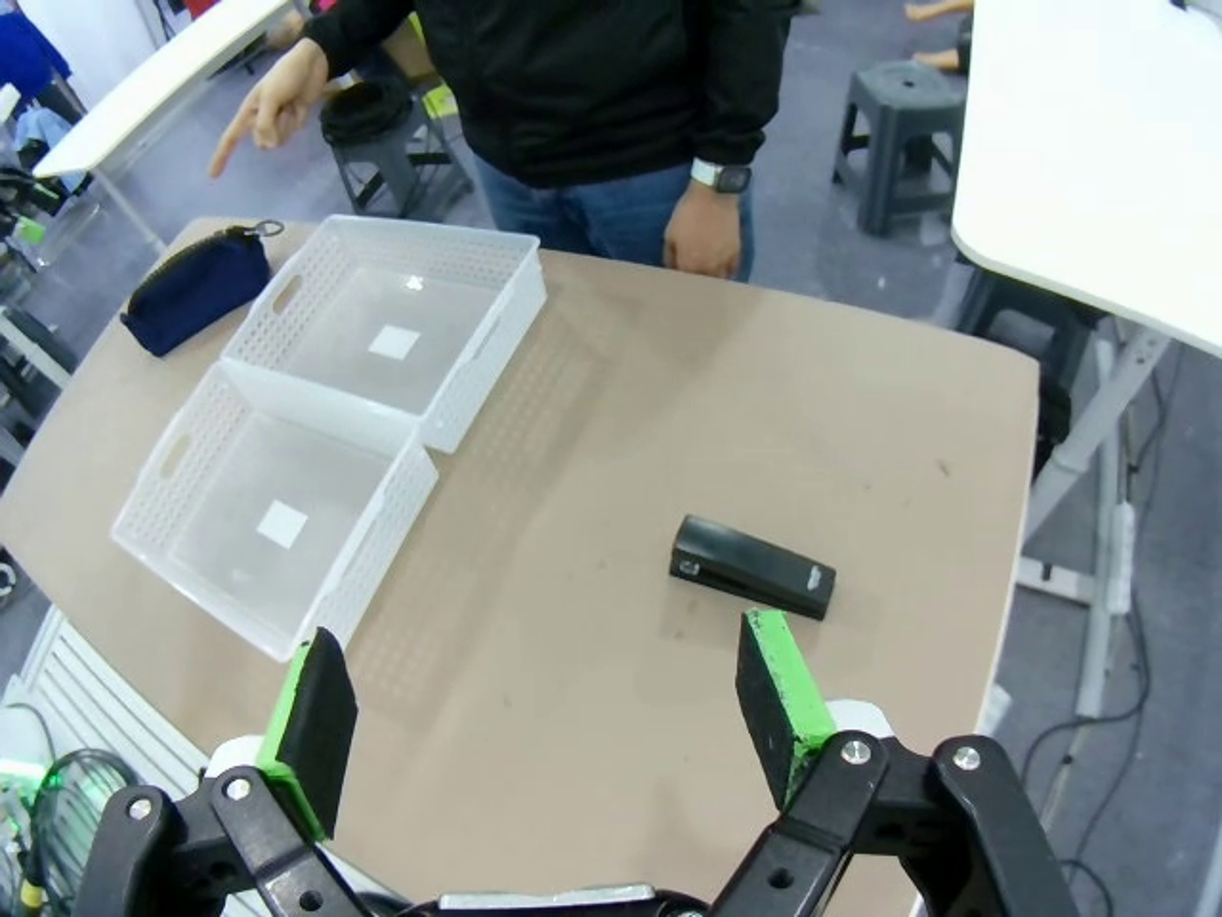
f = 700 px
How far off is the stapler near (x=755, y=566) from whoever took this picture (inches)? 17.8 in
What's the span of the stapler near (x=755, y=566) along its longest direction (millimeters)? 112 mm
